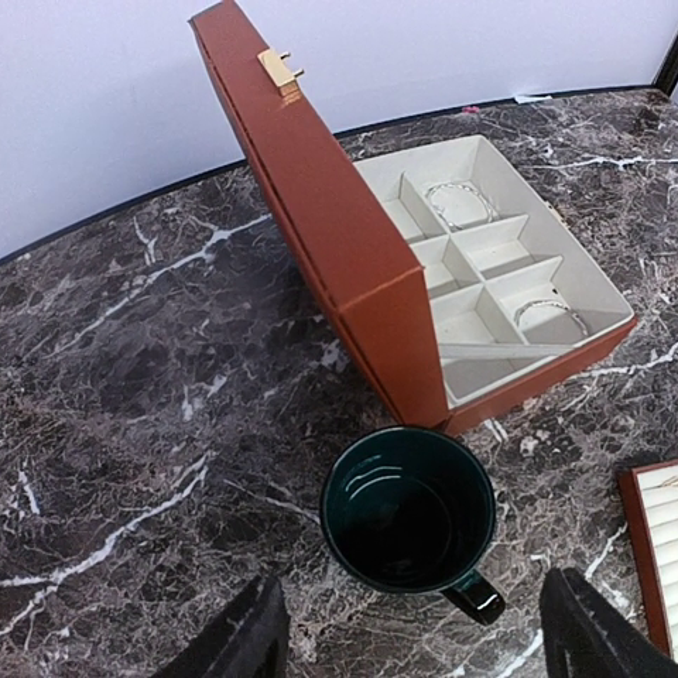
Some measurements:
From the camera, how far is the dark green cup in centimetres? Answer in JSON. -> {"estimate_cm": 30.4}
